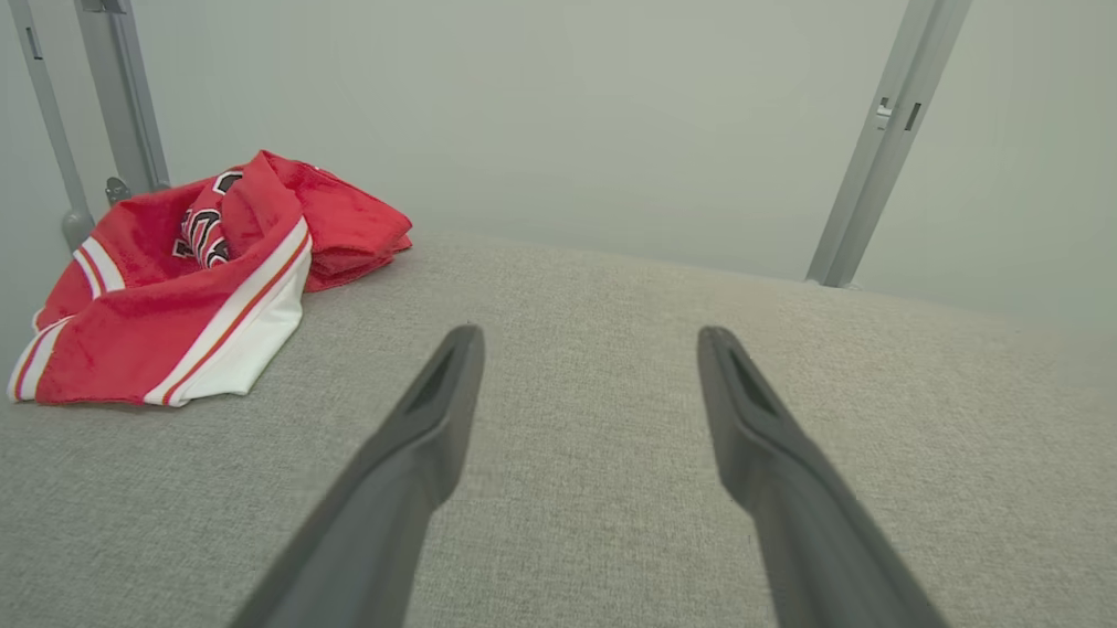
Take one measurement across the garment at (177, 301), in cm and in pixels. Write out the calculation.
True size ≈ 20.8 cm
Edges: (65, 402), (323, 171)
Size in the image = √((323 − 65)² + (402 − 171)²) = 346 px
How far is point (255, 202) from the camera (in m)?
0.337
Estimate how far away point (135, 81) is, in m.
0.710
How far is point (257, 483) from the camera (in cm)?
22.9
